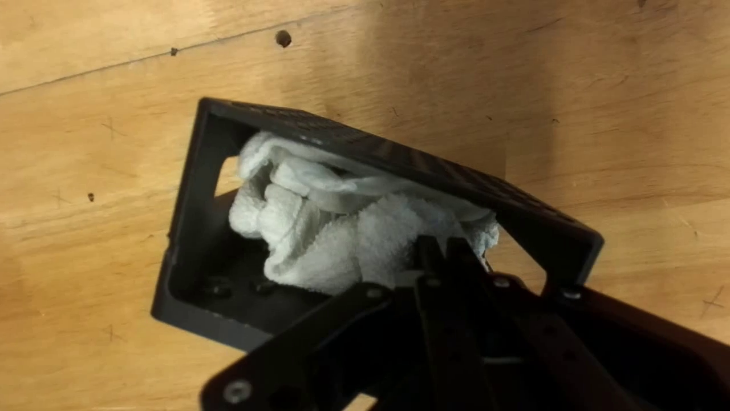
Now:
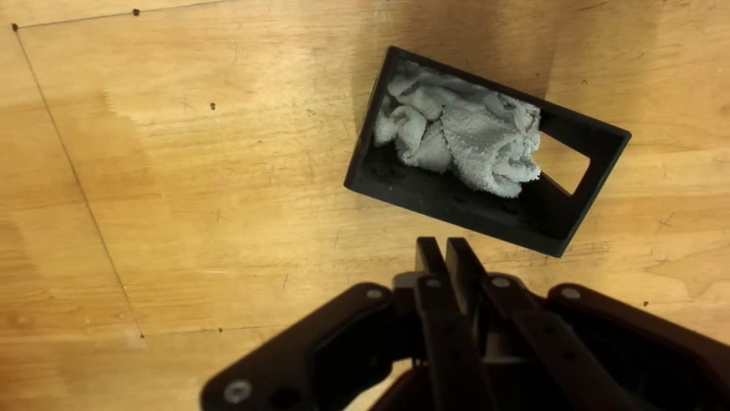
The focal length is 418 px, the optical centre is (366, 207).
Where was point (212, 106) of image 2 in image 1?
[90, 197]
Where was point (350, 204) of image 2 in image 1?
hidden
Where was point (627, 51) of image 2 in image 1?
[604, 75]
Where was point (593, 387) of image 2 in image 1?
on the gripper
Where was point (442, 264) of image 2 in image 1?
on the gripper
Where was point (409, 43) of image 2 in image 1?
[315, 96]
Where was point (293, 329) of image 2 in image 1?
on the gripper
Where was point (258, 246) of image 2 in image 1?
[165, 370]
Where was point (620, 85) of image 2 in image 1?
[605, 121]
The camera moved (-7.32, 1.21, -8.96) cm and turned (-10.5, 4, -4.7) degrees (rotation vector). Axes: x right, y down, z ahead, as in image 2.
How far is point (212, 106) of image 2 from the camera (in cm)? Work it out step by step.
Match in image 1: (90, 197)
Lens distortion: small
Corrected for the turn = (90, 197) rotated by (10.5, -4, 4.7) degrees = (43, 91)
Parallax in x = 43 − 212 = -169 px
Pixels from centre = 43 − 366 = -323 px
Depth = (focal length × move right − pixels from centre × move ahead) / parallax = (418 × (-7.32) − (-323) × (-8.96)) / (-169) = (-3059.76 − 2894.08) / (-169) = -5953.84 / (-169) = 35.2 cm
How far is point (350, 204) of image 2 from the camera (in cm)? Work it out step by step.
Match in image 1: hidden, so can't triangulate
Estimated depth ≈ 38.2 cm
